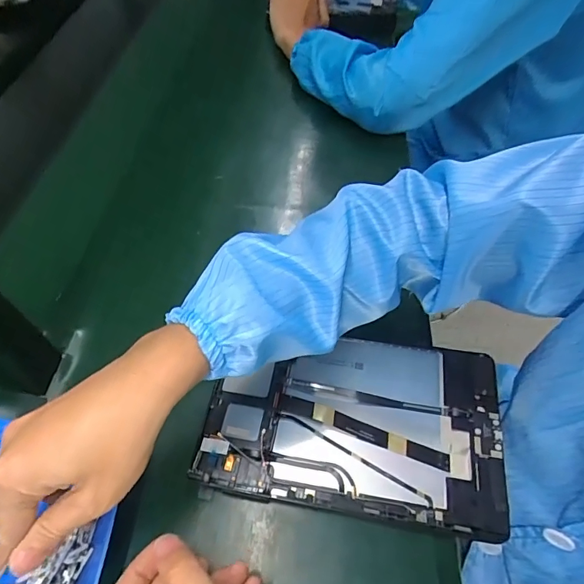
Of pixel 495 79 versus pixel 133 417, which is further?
pixel 495 79

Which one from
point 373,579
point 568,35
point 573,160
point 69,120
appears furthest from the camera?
point 69,120

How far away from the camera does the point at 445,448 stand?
0.35m

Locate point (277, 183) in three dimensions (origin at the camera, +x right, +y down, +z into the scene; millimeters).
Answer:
(-19, -145, 575)

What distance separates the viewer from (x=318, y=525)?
1.081 feet

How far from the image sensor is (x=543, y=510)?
31.8 cm

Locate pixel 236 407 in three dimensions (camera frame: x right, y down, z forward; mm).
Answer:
(-47, 99, 370)

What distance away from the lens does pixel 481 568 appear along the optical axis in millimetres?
379

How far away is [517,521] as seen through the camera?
347mm

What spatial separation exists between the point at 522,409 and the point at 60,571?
36.0 cm

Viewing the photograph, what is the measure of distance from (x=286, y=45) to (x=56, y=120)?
1.08 metres

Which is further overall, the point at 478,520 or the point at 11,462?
the point at 478,520

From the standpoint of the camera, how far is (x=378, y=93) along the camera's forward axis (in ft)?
1.86

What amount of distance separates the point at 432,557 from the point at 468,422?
10.4cm

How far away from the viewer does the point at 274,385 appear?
0.38m

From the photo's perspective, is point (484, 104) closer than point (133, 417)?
No

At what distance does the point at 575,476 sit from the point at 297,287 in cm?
22.8

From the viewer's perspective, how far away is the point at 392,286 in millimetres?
319

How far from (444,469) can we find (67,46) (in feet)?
5.27

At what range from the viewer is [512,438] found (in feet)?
1.14

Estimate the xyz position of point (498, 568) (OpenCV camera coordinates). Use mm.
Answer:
(177, 237, 369)

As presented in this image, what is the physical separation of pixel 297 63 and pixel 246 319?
1.765 feet

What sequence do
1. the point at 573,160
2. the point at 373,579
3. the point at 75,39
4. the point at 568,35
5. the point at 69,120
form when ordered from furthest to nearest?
1. the point at 69,120
2. the point at 75,39
3. the point at 568,35
4. the point at 373,579
5. the point at 573,160
